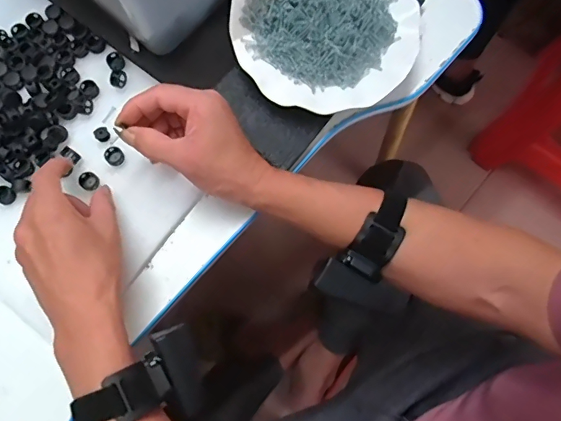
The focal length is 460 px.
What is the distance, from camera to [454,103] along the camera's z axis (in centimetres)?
118.3

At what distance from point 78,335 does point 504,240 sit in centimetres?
34.2

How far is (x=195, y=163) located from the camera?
1.223ft

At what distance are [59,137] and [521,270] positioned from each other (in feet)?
1.402

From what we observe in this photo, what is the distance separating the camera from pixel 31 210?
35.8cm

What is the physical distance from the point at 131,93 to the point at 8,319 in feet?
0.804

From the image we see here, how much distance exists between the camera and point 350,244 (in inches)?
15.88

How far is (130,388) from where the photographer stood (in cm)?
32.8

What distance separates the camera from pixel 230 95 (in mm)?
459

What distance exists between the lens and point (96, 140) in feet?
1.461

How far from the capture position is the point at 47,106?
448mm

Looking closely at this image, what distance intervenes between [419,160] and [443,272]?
2.818ft

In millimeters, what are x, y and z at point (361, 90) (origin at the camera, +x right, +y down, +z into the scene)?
(79, -116, 445)

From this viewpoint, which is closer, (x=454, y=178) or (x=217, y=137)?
(x=217, y=137)

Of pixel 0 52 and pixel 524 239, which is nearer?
pixel 524 239

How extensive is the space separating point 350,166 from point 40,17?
0.802 m

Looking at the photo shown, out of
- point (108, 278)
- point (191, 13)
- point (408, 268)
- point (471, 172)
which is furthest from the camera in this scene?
point (471, 172)

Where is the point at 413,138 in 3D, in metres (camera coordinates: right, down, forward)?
(0.342, -0.185, 1.176)

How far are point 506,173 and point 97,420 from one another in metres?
1.071

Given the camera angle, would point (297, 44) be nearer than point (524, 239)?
No

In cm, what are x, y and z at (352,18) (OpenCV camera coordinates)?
(7.1, -18.9, 45.2)

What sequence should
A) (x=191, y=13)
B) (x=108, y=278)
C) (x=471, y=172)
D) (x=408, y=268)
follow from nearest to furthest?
1. (x=108, y=278)
2. (x=408, y=268)
3. (x=191, y=13)
4. (x=471, y=172)

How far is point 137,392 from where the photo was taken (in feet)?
1.087
